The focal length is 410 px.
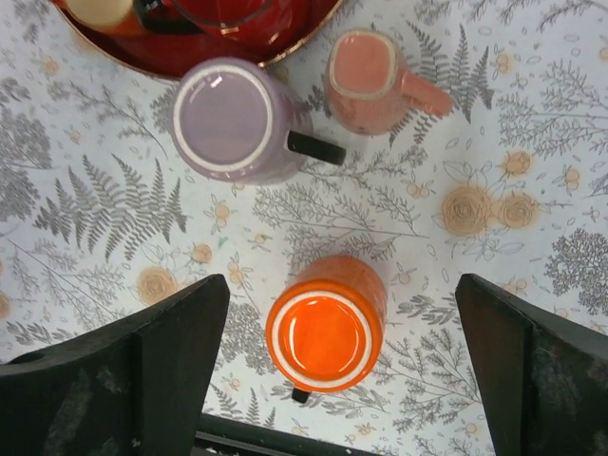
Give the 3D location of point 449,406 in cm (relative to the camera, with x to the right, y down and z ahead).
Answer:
(13.0, 15.9, 35.3)

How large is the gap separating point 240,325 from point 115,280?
0.13 meters

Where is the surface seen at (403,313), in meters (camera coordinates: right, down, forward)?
(0.088, 0.075, 0.354)

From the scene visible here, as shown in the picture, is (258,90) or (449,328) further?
(449,328)

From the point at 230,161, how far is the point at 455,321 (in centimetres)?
22.9

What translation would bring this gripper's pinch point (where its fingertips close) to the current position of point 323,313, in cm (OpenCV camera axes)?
(0.0, 3.9, 13.3)

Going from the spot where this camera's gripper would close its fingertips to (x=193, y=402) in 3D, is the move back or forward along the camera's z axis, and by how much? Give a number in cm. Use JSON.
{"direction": "back", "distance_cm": 2.9}

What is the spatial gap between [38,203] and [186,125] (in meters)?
0.22

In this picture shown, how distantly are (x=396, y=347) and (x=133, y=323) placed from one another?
29.7cm

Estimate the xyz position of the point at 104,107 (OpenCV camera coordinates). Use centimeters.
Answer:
(-18.2, -11.0, 39.4)

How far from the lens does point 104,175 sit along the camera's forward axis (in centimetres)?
40.1

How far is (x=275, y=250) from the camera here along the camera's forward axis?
0.37m

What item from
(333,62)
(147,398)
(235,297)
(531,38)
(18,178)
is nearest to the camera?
(147,398)

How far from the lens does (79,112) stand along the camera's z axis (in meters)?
0.40

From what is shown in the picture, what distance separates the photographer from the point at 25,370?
0.07 metres

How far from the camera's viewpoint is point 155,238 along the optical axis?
1.301 feet

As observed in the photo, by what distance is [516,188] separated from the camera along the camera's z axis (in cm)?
32.3

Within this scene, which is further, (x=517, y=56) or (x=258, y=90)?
(x=517, y=56)

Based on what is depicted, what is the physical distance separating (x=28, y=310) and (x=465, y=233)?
0.43 metres

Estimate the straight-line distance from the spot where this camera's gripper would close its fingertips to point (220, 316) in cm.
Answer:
4.4

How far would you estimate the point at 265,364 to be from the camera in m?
0.39

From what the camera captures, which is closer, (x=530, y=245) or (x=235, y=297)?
(x=530, y=245)

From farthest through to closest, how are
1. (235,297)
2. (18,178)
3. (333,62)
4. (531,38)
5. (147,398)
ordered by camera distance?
(18,178), (235,297), (531,38), (333,62), (147,398)

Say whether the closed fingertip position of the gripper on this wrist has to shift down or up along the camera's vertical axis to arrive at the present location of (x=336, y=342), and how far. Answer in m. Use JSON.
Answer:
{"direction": "down", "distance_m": 0.059}

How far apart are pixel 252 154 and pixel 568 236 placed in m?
0.26

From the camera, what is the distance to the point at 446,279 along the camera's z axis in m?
0.34

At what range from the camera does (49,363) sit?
0.07 metres
